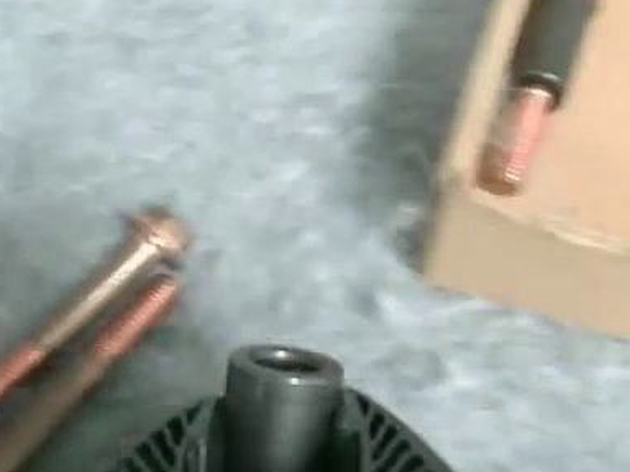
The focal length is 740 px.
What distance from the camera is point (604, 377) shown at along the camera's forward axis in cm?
18.1

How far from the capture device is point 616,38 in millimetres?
232

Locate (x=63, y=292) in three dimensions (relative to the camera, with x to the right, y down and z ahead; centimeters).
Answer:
(-6.7, 1.5, 19.6)

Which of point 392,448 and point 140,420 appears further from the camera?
point 140,420

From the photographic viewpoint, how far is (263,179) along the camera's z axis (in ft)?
0.695

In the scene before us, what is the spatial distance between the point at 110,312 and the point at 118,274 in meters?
0.012

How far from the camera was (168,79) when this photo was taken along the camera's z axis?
231 millimetres

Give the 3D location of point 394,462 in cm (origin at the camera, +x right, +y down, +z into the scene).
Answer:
(1.1, 3.2, 10.2)

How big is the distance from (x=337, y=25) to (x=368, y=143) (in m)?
0.047

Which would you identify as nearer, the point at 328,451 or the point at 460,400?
the point at 328,451

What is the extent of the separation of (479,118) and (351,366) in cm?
6.8

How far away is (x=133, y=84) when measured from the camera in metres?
0.231

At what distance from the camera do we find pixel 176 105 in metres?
0.226

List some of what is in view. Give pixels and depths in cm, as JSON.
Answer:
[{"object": "bolts", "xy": [71, 313], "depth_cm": 18.4}, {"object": "upright black sleeve", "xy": [278, 381], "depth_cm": 10.3}]

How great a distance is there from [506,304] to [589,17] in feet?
0.296

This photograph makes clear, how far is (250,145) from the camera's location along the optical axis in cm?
21.8

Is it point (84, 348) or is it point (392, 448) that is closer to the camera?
point (392, 448)

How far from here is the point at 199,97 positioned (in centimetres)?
22.7
